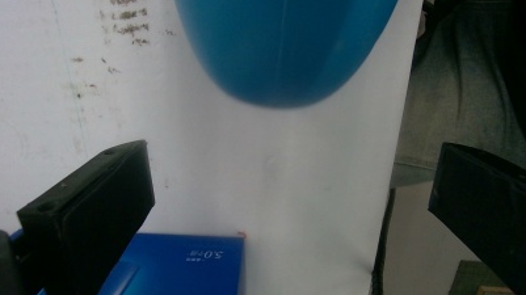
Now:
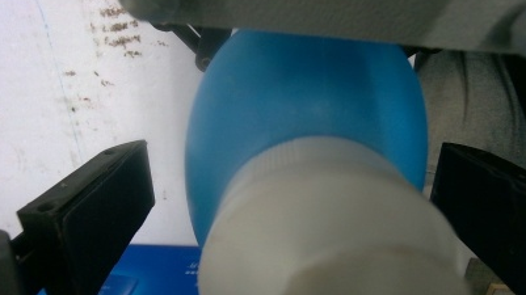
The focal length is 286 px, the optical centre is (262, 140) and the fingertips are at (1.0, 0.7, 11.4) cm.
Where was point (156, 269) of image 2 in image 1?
[158, 256]
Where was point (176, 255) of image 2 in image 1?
[177, 243]
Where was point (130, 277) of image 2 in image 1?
[131, 263]
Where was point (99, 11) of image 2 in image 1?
out of view
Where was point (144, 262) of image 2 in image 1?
[146, 250]
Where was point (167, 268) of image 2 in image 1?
[168, 255]
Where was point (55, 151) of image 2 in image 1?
[59, 137]
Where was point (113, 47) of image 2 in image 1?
[121, 35]
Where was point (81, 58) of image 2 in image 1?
[90, 45]
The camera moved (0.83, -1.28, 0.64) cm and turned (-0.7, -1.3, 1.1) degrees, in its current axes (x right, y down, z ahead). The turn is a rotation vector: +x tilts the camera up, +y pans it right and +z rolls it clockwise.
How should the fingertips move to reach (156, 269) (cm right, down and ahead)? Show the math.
Same point in image 1: (158, 256)
Lens distortion: small
With the camera's turn undone = (158, 256) rotated by (0.7, 1.3, -1.1) degrees = (168, 253)
Parallax in y = 253 − 269 = -16 px
Pixels from centre = 253 − 140 = 113 px
Depth = (focal length × move down − pixels from centre × move ahead) / parallax = (286 × (-1.28) − 113 × 0.64) / (-16) = (-366.08 − 72.32) / (-16) = -438.4 / (-16) = 27.4 cm
Right of the camera ≈ -10.3 cm
Down from the camera ≈ 12.5 cm
From the fingertips = (right, down, depth) − fingertips = (-10.3, 12.5, 27.4) − (1.0, 0.7, 11.4) = (-11.3, 11.8, 16.0) cm
Would the fingertips close on that exact spot? no
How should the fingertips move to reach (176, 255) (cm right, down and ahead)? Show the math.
Same point in image 1: (177, 243)
Lens distortion: small
With the camera's turn undone = (177, 243) rotated by (0.7, 1.3, -1.1) degrees = (186, 240)
Parallax in y = 240 − 255 = -15 px
Pixels from centre = 240 − 140 = 100 px
Depth = (focal length × move down − pixels from centre × move ahead) / parallax = (286 × (-1.28) − 100 × 0.64) / (-15) = (-366.08 − 64) / (-15) = -430.08 / (-15) = 28.7 cm
Right of the camera = (x − centre x) × depth / focal length = (176 − 262) × 28.7 / 286 = -8.6 cm
Down from the camera = (y − centre y) × depth / focal length = (255 − 140) × 28.7 / 286 = 11.5 cm
From the fingertips = (right, down, depth) − fingertips = (-8.6, 11.5, 28.7) − (1.0, 0.7, 11.4) = (-9.6, 10.8, 17.3) cm
Would the fingertips close on that exact spot? no
